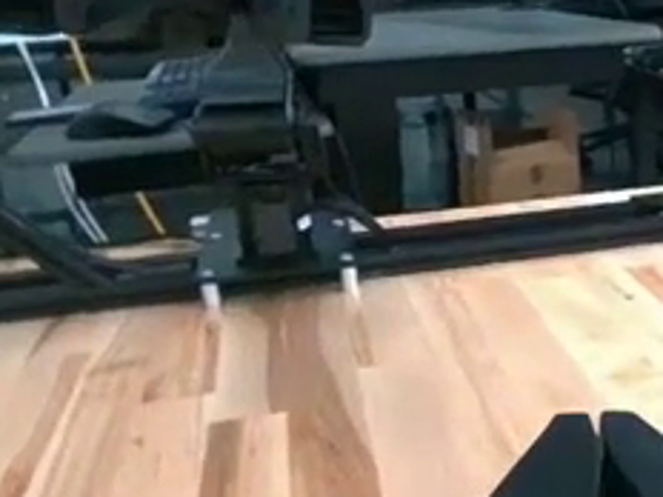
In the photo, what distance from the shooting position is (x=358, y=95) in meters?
1.132

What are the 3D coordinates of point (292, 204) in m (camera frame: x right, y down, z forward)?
(-0.027, -0.035, 0.754)

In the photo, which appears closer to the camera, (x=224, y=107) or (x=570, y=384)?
(x=570, y=384)

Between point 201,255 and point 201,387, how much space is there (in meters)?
0.192

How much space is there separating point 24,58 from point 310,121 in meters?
2.685

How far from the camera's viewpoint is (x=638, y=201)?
82.7 centimetres

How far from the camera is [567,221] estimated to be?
0.819 m

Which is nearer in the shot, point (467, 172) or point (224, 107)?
point (224, 107)

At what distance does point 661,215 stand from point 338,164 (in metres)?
0.482

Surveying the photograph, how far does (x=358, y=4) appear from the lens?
1.591 feet

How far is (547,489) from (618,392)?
0.463m

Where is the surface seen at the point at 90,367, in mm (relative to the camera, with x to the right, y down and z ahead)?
(-156, 80, 652)

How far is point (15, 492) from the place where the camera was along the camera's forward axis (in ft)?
1.646

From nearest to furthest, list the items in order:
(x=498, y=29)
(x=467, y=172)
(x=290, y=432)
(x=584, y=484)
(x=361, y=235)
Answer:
(x=584, y=484)
(x=290, y=432)
(x=361, y=235)
(x=498, y=29)
(x=467, y=172)

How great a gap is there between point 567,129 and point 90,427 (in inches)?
118.88

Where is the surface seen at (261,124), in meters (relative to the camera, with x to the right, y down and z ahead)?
(-0.048, -0.092, 0.708)

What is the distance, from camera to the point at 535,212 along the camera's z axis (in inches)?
32.64

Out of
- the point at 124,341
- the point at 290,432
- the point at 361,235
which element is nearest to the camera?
the point at 290,432

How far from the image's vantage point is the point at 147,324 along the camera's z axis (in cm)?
71.7

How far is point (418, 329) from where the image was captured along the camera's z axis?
64.7 centimetres

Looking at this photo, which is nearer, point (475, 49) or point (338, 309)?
point (338, 309)

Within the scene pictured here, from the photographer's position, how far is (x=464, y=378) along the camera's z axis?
56.2cm

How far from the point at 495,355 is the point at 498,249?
19.5 cm
